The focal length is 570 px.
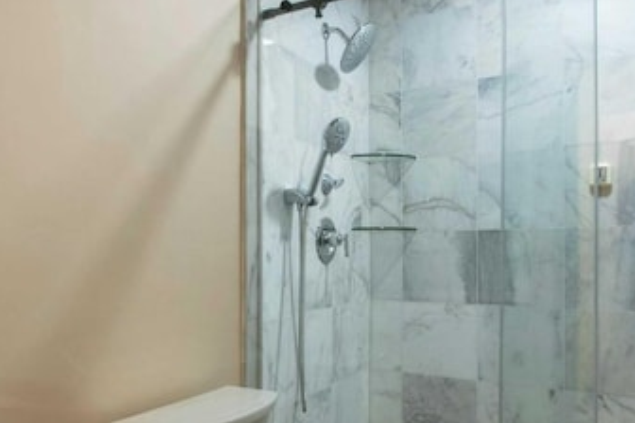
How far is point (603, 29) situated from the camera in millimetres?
2424

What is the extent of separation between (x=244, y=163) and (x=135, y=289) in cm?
66

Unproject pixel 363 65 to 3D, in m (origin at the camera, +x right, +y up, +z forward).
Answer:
(0.19, 0.64, 2.71)

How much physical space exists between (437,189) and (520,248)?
76 cm

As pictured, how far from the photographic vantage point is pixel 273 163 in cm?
202

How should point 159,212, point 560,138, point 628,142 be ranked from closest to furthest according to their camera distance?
point 159,212 < point 560,138 < point 628,142

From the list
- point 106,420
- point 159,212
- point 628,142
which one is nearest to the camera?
point 106,420

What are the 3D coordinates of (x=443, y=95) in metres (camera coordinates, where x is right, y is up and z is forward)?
(0.51, 0.48, 2.63)

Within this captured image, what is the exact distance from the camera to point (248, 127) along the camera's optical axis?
75.8 inches

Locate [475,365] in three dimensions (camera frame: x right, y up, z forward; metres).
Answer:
(0.65, -0.66, 2.46)

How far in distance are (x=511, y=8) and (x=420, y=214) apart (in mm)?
938

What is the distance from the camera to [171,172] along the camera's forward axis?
1553 millimetres

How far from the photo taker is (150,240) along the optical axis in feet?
4.76

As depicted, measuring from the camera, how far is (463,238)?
252 centimetres

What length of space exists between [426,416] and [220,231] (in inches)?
54.4

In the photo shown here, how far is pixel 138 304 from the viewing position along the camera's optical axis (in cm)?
140

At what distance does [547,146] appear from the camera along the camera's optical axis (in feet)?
6.04

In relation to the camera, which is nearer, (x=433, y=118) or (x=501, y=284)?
(x=501, y=284)

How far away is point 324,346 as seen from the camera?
88.9 inches

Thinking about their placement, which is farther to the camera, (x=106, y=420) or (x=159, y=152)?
(x=159, y=152)

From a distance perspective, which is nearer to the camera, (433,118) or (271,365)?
(271,365)

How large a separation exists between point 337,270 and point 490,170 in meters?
0.73

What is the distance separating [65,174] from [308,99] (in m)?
1.18
